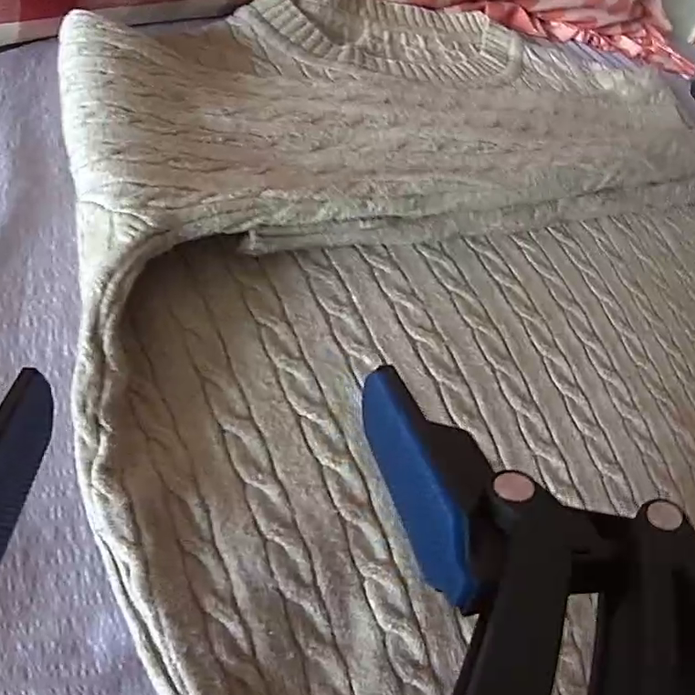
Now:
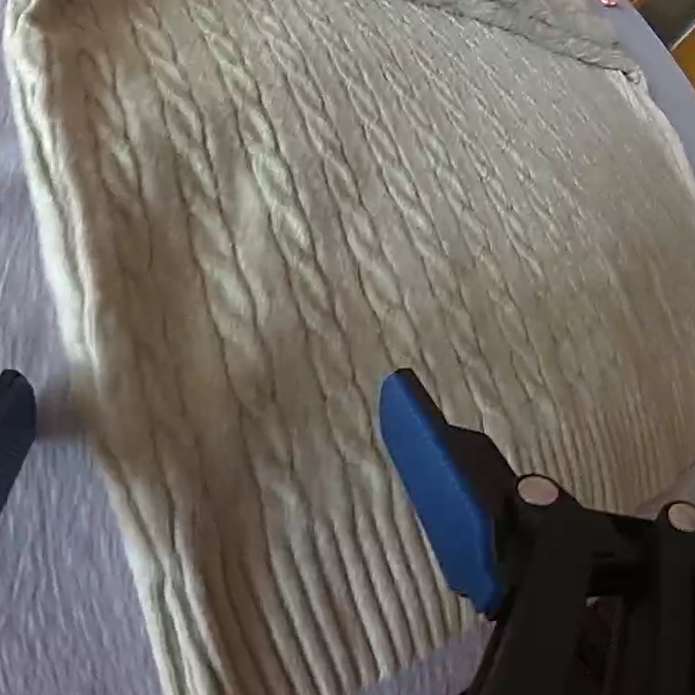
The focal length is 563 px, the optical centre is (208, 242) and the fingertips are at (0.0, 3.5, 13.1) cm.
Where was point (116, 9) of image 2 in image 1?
[196, 402]
